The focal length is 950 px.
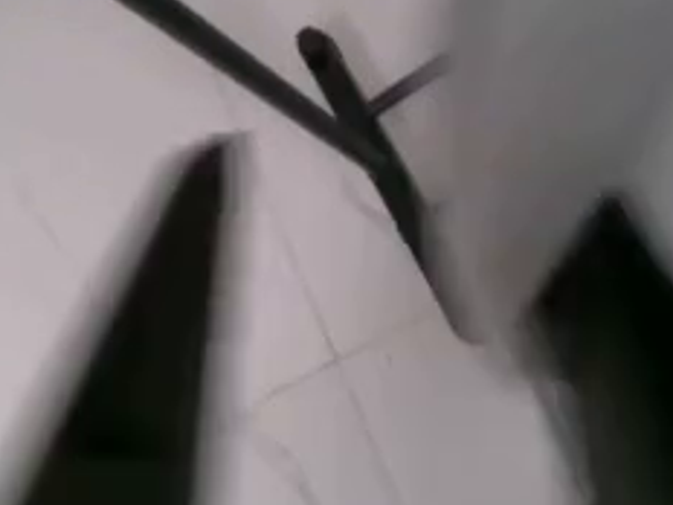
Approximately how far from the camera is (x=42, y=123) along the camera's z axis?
1.289 meters

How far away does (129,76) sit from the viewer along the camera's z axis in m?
1.245

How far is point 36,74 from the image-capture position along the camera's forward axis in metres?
1.310

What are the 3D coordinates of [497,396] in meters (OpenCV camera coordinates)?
(0.163, 0.145, 0.977)

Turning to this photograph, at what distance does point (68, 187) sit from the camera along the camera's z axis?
1.248 meters

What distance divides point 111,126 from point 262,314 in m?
0.353

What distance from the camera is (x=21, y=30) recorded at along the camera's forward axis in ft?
4.392

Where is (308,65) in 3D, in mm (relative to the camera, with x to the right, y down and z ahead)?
(-33, -222, 1102)

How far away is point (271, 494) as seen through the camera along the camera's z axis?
41.17 inches

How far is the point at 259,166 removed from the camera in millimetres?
1144

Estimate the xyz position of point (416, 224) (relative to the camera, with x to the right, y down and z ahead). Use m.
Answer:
(0.085, -0.031, 1.020)

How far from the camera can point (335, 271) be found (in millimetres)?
1071

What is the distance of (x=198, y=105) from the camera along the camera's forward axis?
1.191 metres
